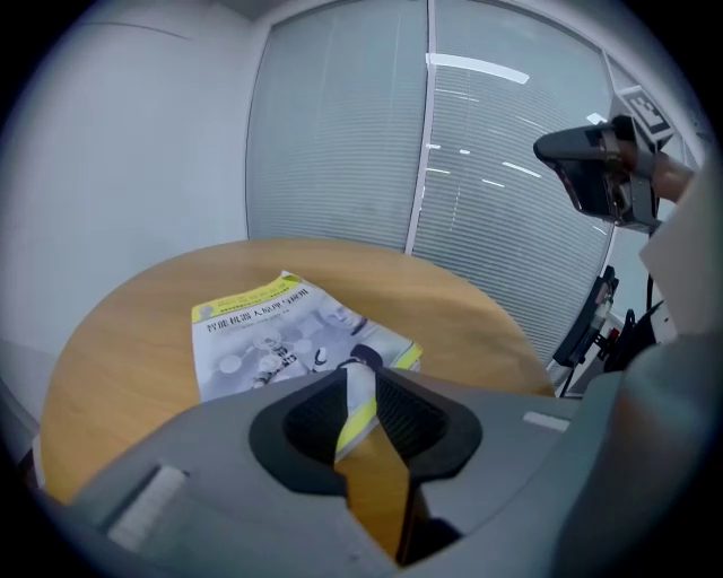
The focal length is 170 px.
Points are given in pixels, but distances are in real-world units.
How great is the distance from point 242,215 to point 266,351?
1.215 meters

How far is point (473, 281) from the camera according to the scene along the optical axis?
2.357 feet

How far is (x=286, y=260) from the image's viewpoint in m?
0.473

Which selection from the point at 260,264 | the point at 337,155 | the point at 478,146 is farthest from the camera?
the point at 337,155

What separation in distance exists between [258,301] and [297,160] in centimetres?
87.4

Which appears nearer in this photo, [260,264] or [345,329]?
[345,329]

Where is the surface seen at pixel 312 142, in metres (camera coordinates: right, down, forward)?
(-0.244, -0.738, 0.689)

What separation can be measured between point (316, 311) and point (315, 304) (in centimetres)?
1.8

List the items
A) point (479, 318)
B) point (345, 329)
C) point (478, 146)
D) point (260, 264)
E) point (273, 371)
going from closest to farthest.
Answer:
point (273, 371)
point (345, 329)
point (479, 318)
point (260, 264)
point (478, 146)

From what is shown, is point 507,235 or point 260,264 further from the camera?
point 507,235

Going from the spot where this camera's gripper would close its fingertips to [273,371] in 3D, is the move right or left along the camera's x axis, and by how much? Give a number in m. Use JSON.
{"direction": "left", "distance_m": 0.094}

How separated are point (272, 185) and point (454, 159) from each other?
0.947m

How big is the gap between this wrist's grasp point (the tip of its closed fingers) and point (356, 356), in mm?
77

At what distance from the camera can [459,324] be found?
0.939ft

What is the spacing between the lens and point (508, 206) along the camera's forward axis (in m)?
0.548

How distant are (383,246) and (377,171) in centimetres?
35.2

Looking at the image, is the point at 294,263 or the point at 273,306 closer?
the point at 273,306

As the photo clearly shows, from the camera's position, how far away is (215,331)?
168 mm

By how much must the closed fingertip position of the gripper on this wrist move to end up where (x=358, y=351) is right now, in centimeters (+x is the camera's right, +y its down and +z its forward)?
(-1.0, 2.0, 7.9)

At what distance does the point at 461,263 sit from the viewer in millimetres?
709

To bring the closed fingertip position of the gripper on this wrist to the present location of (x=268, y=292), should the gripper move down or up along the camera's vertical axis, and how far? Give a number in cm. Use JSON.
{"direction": "up", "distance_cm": 4.5}

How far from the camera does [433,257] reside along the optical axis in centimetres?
74.1

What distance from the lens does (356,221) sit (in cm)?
79.7

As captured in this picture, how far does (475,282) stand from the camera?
0.718 meters

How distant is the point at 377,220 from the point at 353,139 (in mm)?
410

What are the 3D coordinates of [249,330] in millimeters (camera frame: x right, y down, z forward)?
(-141, 53, 190)

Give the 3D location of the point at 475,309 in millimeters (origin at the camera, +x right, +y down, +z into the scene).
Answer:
(259, 49, 342)
